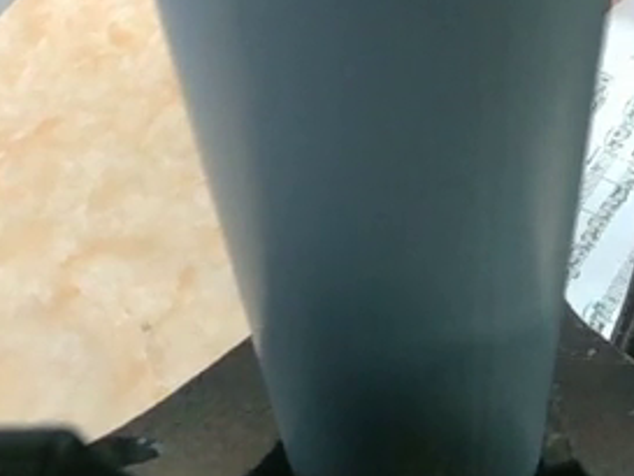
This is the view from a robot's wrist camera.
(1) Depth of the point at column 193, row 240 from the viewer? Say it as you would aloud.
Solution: Twenty inches.
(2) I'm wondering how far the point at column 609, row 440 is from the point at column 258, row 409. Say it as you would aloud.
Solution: One inch.
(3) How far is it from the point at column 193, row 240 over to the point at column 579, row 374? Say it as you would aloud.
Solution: Seventeen inches.
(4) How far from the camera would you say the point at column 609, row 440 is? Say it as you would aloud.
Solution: Three inches.
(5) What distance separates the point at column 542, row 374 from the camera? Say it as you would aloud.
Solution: Three inches.
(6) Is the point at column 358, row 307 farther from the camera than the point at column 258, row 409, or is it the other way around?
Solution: The point at column 258, row 409.
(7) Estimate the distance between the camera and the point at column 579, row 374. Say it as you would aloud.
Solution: Four inches.
